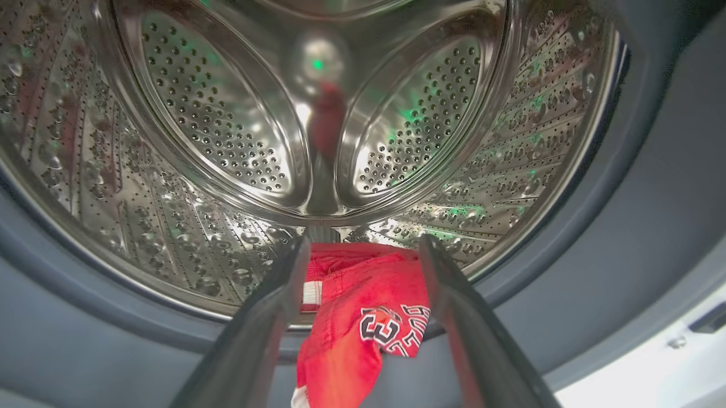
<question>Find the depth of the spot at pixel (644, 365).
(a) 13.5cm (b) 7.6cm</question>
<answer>a</answer>
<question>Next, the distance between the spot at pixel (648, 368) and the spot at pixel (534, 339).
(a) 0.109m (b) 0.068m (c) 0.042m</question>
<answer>b</answer>
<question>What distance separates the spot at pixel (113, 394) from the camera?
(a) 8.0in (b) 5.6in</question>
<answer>b</answer>
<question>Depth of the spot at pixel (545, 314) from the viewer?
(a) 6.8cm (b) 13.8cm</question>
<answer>b</answer>
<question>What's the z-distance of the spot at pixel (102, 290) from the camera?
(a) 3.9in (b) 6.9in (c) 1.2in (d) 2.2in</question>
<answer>b</answer>
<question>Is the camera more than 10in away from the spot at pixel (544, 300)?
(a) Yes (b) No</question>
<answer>b</answer>
